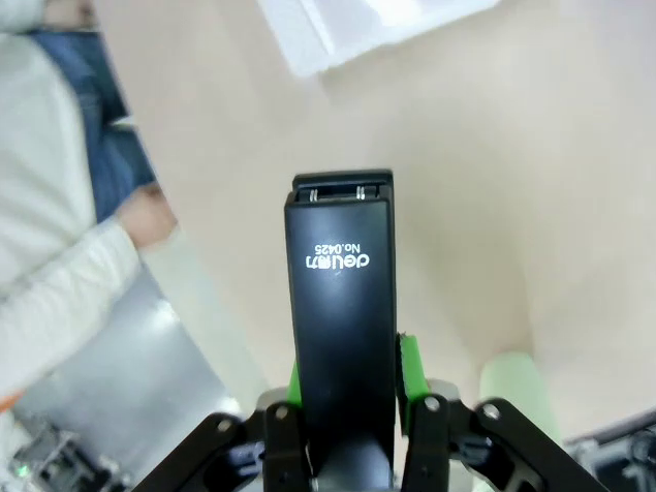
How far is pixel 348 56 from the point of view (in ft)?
0.963

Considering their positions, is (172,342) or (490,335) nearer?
(490,335)

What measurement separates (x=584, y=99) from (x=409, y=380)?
294mm

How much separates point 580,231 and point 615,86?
14.0cm

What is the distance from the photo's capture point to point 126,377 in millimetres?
2128

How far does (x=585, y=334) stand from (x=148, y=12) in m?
0.585

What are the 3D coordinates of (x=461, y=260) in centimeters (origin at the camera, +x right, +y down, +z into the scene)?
(12.6, 1.3, 33.7)

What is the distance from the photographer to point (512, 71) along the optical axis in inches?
10.38

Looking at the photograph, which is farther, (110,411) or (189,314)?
(110,411)

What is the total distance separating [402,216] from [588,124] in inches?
7.62

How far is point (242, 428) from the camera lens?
99mm

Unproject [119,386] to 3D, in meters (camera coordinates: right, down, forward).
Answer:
(-1.471, 0.959, 2.207)

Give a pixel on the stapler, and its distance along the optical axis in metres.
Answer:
(341, 278), 0.101 metres

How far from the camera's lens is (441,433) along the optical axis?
8.6 cm

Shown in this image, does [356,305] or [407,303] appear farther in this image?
[407,303]

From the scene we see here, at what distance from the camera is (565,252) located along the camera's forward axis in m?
0.304

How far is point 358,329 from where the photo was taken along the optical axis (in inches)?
4.04

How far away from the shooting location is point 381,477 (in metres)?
0.111
